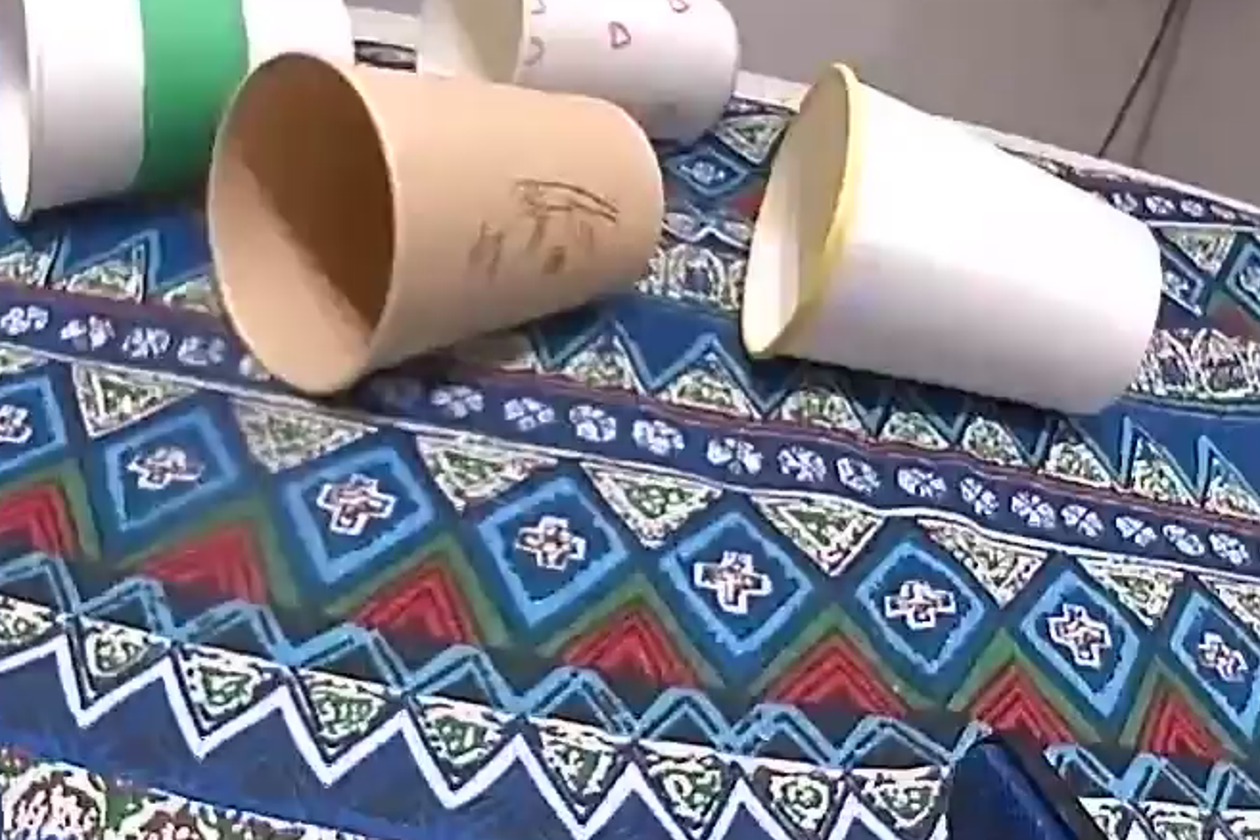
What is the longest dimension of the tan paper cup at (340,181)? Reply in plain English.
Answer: The true length of the tan paper cup at (340,181), not its pixel size, is 102 mm.
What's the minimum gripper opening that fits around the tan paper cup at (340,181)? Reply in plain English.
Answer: The breadth of the tan paper cup at (340,181) is about 56 mm.
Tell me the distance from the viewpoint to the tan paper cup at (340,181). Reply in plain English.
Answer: The z-distance from the camera to the tan paper cup at (340,181) is 268 mm.
